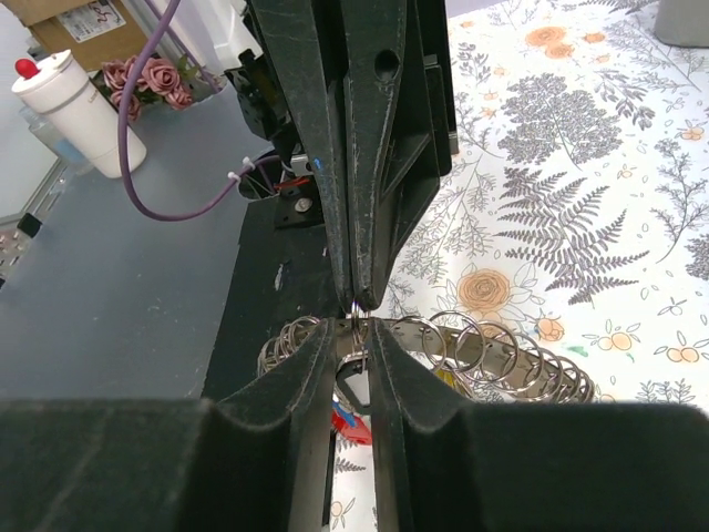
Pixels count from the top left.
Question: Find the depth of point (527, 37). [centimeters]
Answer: 52.3 centimetres

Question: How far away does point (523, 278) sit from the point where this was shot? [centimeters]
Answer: 33.4 centimetres

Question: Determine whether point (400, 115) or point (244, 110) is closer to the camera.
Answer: Point (400, 115)

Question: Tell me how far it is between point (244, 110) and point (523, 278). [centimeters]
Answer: 29.8 centimetres

